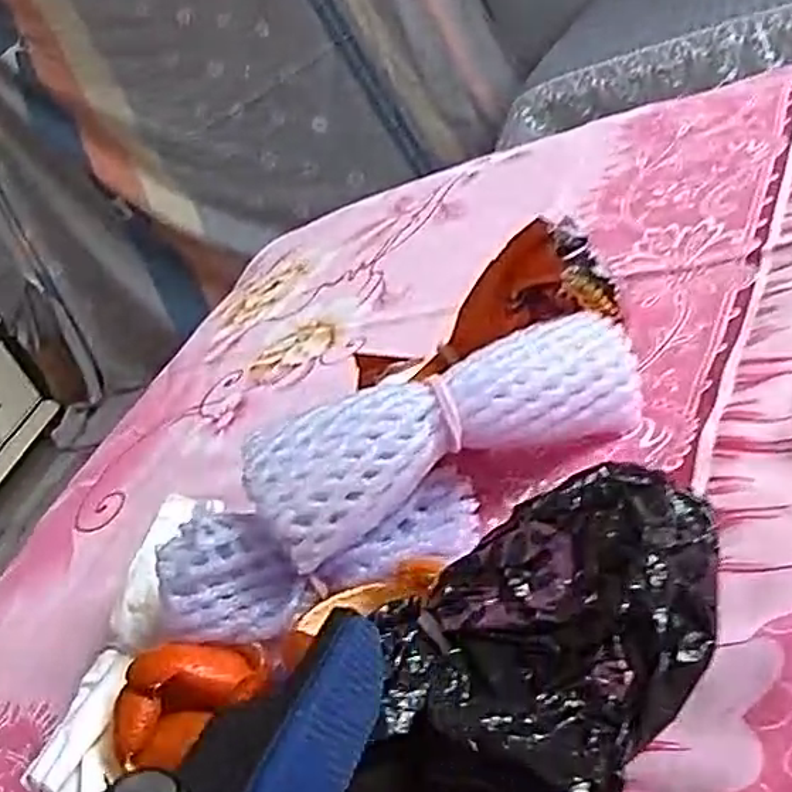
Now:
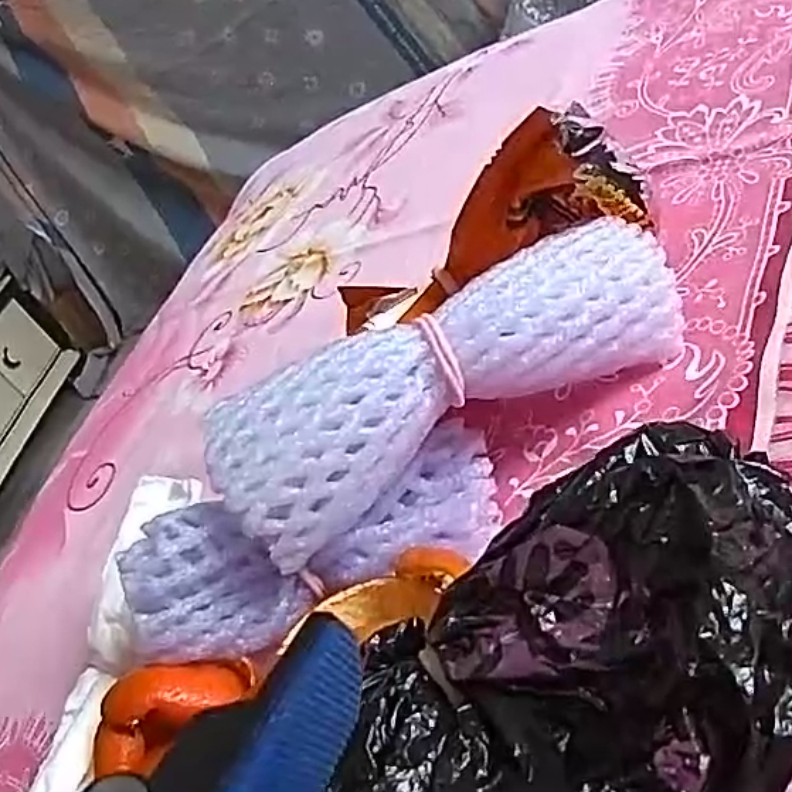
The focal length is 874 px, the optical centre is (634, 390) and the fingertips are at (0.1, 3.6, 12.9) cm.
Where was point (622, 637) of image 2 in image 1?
[576, 600]
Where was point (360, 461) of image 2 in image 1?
[373, 485]
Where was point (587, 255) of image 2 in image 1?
[567, 340]
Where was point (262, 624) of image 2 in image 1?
[274, 616]
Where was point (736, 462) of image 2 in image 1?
[669, 489]
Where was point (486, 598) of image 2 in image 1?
[476, 574]
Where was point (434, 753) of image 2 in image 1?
[428, 682]
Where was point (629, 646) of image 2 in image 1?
[580, 606]
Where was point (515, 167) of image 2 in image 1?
[513, 265]
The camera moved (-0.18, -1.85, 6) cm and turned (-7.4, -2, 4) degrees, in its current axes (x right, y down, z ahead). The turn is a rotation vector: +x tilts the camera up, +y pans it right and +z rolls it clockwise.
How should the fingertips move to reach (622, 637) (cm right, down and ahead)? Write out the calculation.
Match in image 1: (576, 600)
Lens distortion: small
With the camera's turn undone = (576, 600) rotated by (7.4, 2, -4) degrees = (618, 486)
Parallax in y = 486 - 637 = -151 px
Pixels from centre = 486 - 390 = 96 px
Depth = (focal length × move down - pixels from centre × move ahead) / parallax = (874 × (-1.85) - 96 × 6) / (-151) = (-1616.9 - 576) / (-151) = -2192.9 / (-151) = 14.5 cm
Right of the camera = (x - centre x) × depth / focal length = (622 - 634) × 14.5 / 874 = -0.2 cm
Down from the camera = (y - centre y) × depth / focal length = (637 - 390) × 14.5 / 874 = 4.1 cm
From the fingertips = (right, down, depth) - fingertips = (-0.2, 4.1, 14.5) - (0.1, 3.6, 12.9) = (-0.3, 0.5, 1.6) cm
Is that point where the fingertips would close? maybe
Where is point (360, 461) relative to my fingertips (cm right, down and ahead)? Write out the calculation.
Match in image 1: (373, 485)
Lens distortion: small
With the camera's turn undone = (373, 485) rotated by (7.4, 2, -4) degrees = (411, 388)
Parallax in y = 388 - 461 = -73 px
Pixels from centre = 388 - 390 = -2 px
Depth = (focal length × move down - pixels from centre × move ahead) / parallax = (874 × (-1.85) - (-2) × 6) / (-73) = (-1616.9 - (-12)) / (-73) = -1604.9 / (-73) = 22.0 cm
Right of the camera ≈ -7.2 cm
Down from the camera ≈ 1.8 cm
From the fingertips = (right, down, depth) - fingertips = (-7.2, 1.8, 22.0) - (0.1, 3.6, 12.9) = (-7.3, -1.8, 9.1) cm
Is that point where the fingertips would close? no
